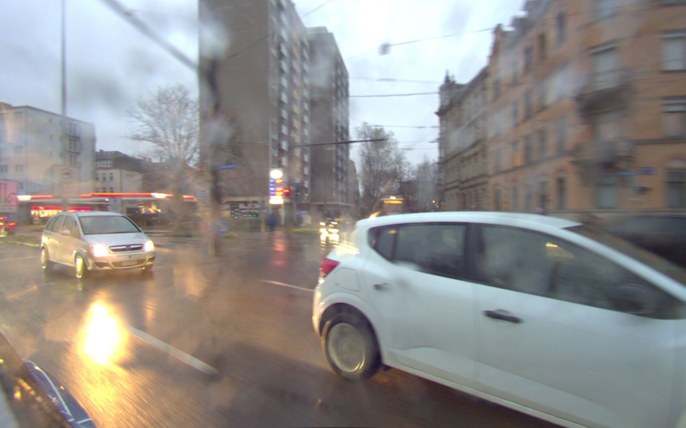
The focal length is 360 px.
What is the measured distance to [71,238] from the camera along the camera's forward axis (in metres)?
9.02

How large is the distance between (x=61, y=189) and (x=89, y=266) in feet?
39.6

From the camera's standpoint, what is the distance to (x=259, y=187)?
58235mm

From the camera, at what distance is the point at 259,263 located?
12.0m

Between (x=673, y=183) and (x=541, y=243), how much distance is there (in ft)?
74.6

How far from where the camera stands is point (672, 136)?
59.3 feet

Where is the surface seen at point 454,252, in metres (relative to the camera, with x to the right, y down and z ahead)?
(0.99, 0.33, 3.02)

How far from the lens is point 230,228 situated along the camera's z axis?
12.3m

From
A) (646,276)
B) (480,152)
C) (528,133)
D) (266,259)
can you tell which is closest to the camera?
(646,276)

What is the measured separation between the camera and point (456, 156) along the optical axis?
49484mm

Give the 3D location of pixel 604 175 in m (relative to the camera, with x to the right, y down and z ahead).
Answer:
(14.82, -2.00, 19.83)

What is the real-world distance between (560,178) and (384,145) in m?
11.5

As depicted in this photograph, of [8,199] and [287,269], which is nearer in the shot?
[287,269]

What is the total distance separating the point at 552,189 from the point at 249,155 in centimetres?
4595

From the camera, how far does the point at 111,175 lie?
18950 mm

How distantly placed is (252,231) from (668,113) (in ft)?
71.4

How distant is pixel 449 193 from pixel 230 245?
45.3 metres

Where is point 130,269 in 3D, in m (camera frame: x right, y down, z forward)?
(-5.43, 1.45, 9.34)

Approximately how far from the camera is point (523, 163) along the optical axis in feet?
91.8

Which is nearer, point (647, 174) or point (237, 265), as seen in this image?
point (237, 265)

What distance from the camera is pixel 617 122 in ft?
63.2

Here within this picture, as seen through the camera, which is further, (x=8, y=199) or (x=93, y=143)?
(x=8, y=199)

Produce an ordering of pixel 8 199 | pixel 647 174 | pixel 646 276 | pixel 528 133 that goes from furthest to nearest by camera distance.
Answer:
pixel 528 133 → pixel 8 199 → pixel 647 174 → pixel 646 276
